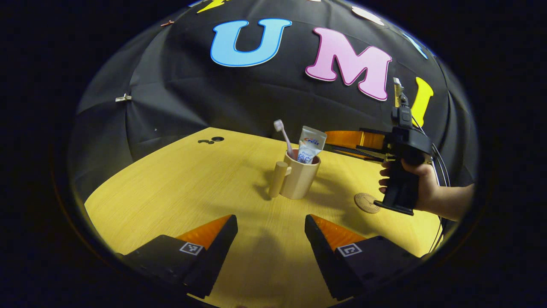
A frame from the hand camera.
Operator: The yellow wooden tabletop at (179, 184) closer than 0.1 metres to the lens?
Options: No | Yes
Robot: No
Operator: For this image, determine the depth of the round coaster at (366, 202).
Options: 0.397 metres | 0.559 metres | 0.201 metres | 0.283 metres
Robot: 0.283 metres
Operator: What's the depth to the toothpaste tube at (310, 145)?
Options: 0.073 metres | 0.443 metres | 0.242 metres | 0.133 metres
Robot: 0.242 metres
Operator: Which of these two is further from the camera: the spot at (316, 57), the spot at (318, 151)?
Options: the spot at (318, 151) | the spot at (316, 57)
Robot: the spot at (316, 57)
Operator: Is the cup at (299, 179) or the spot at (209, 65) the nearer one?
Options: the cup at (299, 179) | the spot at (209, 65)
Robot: the cup at (299, 179)
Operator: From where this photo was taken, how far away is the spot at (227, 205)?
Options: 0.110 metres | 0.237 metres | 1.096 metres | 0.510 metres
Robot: 0.237 metres
